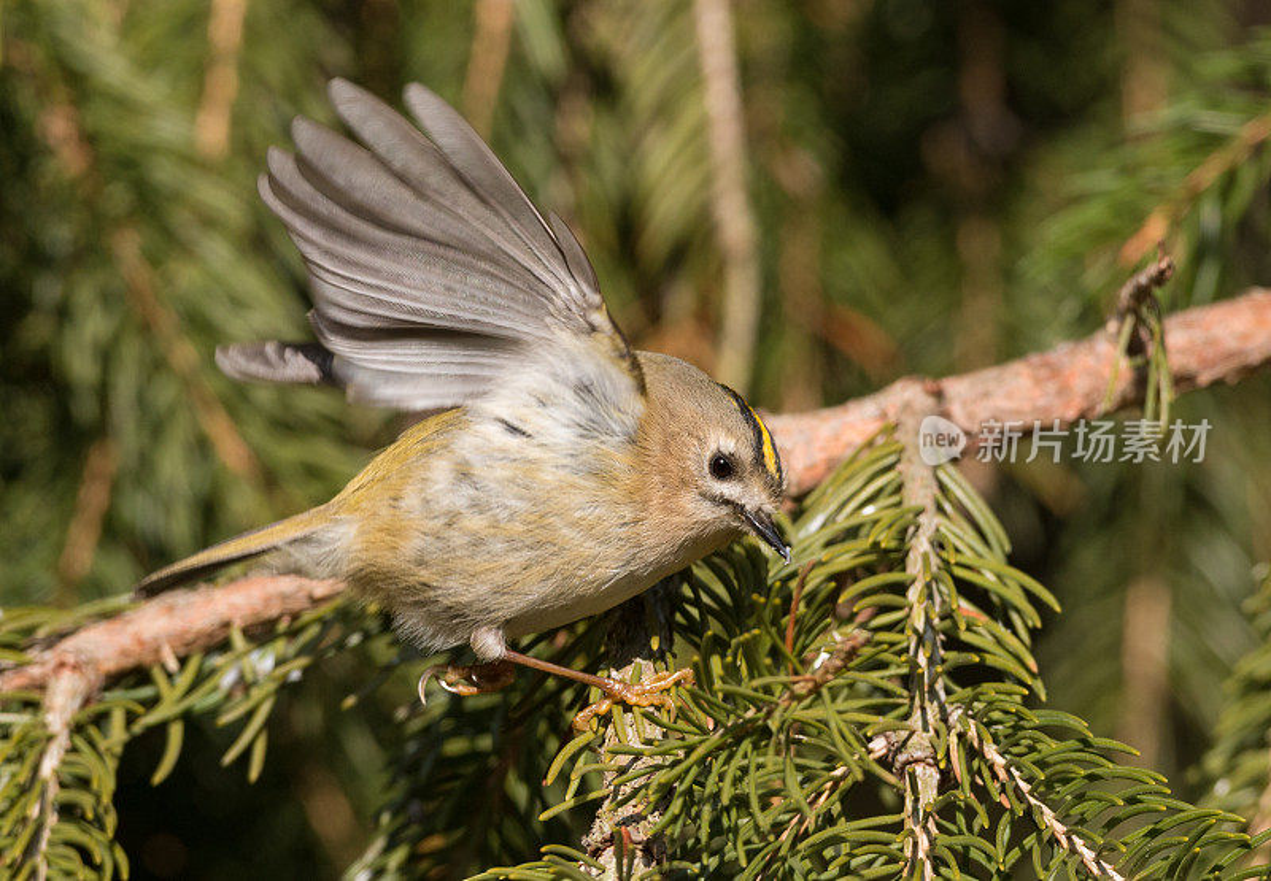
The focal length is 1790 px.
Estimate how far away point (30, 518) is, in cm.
27.4
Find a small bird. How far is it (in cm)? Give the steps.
Position in the image: (501, 399)
Endpoints: (301, 118), (663, 699)
Apparent span = √((663 - 301)² + (699 - 118)²) = 685 px
Real span ≈ 8.8 cm
Distance = focal length · real span / apparent span = 1790 · 8.8 / 685 = 23.0 cm
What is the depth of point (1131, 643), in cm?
29.7
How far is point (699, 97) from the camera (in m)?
0.293
